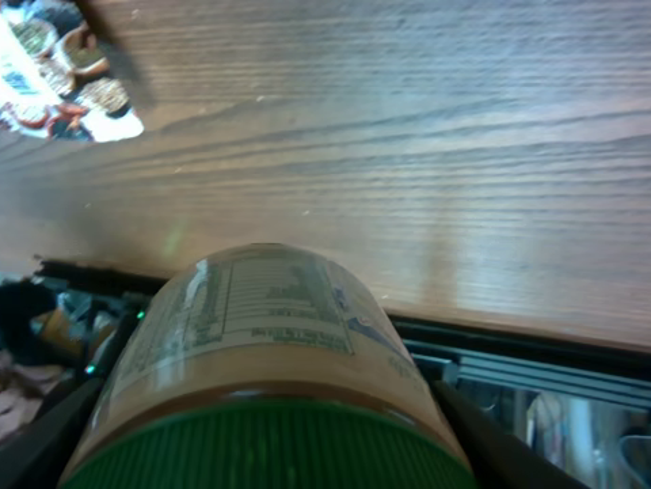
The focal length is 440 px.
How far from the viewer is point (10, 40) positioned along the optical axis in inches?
5.79

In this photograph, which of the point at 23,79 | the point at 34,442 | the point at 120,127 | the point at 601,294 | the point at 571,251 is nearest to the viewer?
the point at 34,442

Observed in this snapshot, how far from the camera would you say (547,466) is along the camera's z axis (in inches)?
2.54

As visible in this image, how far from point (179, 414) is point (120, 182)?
25.1 centimetres

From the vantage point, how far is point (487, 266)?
261 millimetres

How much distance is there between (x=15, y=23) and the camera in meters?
0.14

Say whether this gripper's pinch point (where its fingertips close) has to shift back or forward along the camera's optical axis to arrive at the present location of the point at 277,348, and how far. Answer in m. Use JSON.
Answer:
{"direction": "back", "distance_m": 0.024}

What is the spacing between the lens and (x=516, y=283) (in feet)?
0.88

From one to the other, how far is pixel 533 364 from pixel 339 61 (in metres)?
0.26

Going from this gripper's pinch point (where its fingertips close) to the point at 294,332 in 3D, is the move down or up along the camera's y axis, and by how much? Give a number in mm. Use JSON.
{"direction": "up", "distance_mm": 20}

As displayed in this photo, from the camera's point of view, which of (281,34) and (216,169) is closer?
(281,34)

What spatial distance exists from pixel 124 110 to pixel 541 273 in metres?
0.23

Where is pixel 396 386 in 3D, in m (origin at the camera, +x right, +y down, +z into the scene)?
(0.011, 0.023, 0.073)

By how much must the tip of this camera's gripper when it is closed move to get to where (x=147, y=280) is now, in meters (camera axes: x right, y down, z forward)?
(-0.160, 0.000, 0.309)

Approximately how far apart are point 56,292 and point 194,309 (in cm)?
42.9

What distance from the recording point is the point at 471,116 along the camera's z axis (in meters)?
0.18

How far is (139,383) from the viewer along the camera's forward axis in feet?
0.23

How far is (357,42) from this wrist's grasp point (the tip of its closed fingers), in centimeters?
12.7

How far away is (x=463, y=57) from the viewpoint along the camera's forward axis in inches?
6.16

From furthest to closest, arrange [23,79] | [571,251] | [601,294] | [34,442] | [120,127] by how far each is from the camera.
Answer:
[601,294] → [571,251] → [120,127] → [23,79] → [34,442]

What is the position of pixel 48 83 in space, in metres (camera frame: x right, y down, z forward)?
(-0.110, -0.064, 0.163)

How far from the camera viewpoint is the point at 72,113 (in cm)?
17.9

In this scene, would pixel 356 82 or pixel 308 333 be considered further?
pixel 356 82

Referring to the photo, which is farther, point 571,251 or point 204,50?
point 571,251

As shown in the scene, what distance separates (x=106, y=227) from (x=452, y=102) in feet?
0.92

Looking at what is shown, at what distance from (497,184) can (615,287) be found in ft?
0.34

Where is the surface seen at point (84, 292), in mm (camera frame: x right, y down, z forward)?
(-238, 48, 411)
